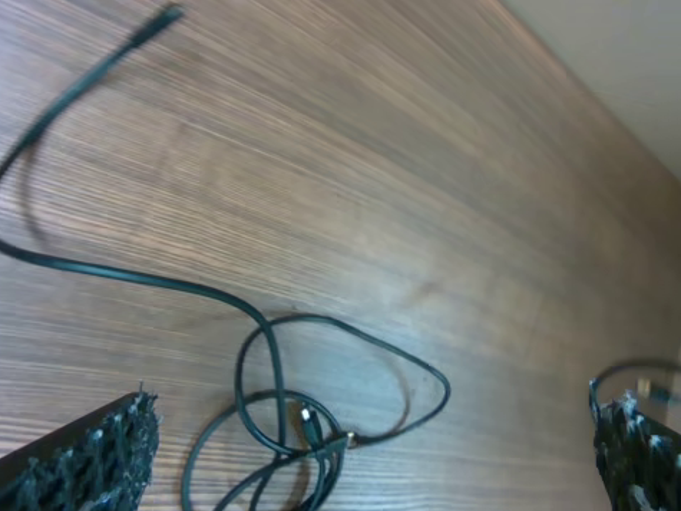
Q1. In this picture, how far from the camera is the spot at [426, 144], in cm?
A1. It's roughly 46.8 centimeters from the lens.

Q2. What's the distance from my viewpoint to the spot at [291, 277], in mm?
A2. 403 millimeters, roughly.

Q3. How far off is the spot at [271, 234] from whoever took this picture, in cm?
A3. The depth is 39.1 centimeters.

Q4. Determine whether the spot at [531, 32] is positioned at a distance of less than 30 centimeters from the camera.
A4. No.

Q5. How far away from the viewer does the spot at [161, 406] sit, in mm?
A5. I'd estimate 357 millimeters.

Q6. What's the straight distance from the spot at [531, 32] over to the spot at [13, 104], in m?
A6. Estimated: 0.518 meters.

